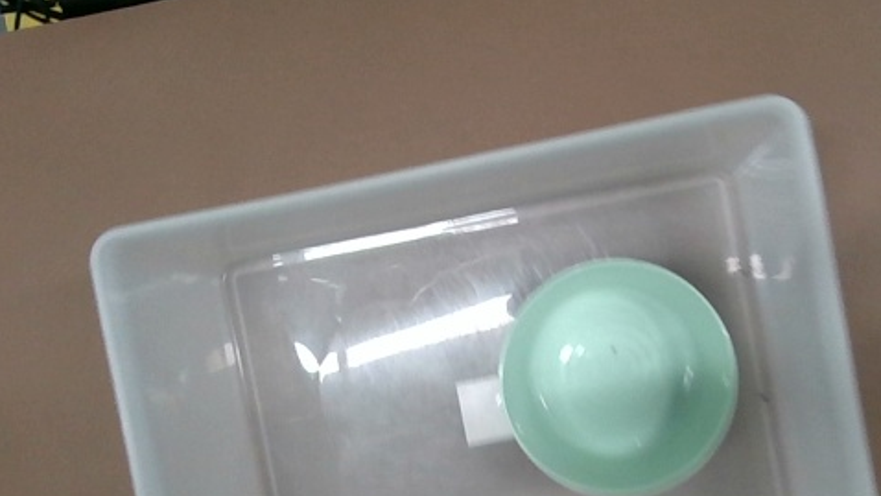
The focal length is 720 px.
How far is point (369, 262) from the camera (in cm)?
40.8
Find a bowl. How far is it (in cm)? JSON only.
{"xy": [618, 358], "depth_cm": 40.4}
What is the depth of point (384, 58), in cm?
40.8
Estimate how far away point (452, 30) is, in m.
0.406
